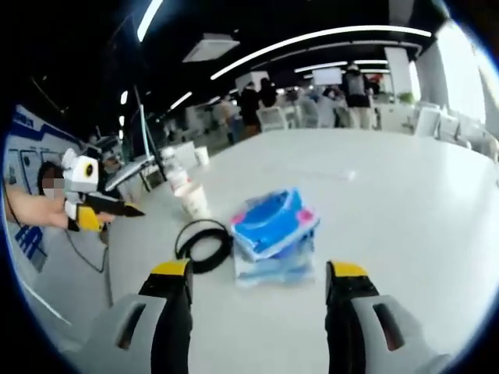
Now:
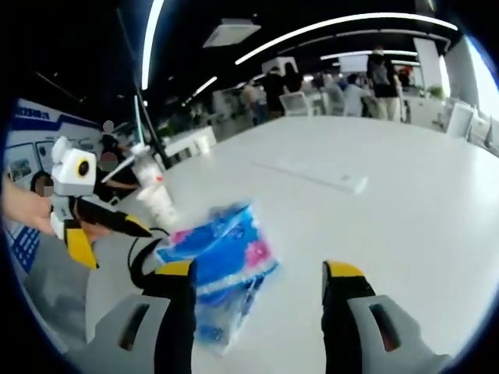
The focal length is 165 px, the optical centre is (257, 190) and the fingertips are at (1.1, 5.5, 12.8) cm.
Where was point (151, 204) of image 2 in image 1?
[190, 200]
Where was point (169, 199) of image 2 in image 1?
[205, 197]
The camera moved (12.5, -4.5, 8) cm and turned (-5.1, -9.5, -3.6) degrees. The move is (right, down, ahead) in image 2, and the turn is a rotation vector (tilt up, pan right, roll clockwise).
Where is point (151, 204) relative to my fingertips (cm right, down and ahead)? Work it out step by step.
Match in image 1: (190, 200)
Lens distortion: too large to triangulate
Estimated depth ~ 26.8 cm
Right of the camera ~ -20.2 cm
Down from the camera ~ 2.6 cm
From the fingertips = (right, down, depth) - fingertips = (-20.2, 2.6, 26.8) - (1.1, 5.5, 12.8) = (-21.3, -2.9, 14.0) cm
Between the fingers? no
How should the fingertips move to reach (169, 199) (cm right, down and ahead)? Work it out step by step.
Match in image 1: (205, 197)
Lens distortion: too large to triangulate
Estimated depth ~ 30.9 cm
Right of the camera ~ -18.3 cm
Down from the camera ~ 1.9 cm
From the fingertips = (right, down, depth) - fingertips = (-18.3, 1.9, 30.9) - (1.1, 5.5, 12.8) = (-19.4, -3.6, 18.1) cm
Between the fingers? no
